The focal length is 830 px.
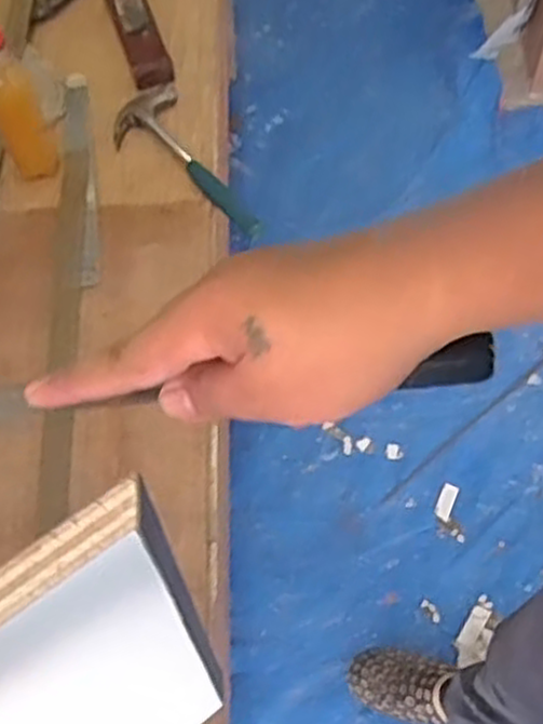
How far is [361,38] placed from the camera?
77.92 inches

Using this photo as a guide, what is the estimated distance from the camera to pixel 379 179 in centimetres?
177.7

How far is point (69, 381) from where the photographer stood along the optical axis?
334 mm

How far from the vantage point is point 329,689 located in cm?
122.2

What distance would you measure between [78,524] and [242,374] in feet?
0.28

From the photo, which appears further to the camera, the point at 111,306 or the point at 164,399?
the point at 111,306

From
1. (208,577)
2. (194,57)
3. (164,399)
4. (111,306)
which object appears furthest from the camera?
(194,57)

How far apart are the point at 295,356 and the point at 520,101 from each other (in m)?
1.78

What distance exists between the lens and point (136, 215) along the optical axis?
0.94m

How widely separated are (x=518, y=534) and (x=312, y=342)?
3.812 feet

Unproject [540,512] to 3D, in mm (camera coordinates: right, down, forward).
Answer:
(447, 252, 1360)

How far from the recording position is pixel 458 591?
51.06 inches

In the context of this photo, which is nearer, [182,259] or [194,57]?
[182,259]

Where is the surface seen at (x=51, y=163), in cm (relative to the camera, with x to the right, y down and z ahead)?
(-24.5, -21.6, 96.3)

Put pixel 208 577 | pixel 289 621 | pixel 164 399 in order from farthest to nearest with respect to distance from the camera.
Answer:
pixel 289 621 > pixel 208 577 > pixel 164 399

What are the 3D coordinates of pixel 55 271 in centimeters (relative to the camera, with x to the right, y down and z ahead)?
(-22.6, -9.1, 89.5)

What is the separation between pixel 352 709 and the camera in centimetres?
120.2

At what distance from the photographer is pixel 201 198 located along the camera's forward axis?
3.088 ft

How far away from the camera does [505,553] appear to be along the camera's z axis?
1332mm

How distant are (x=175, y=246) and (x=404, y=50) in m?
1.22

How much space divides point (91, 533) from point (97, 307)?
22.88 inches

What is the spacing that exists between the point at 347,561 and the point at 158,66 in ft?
2.56
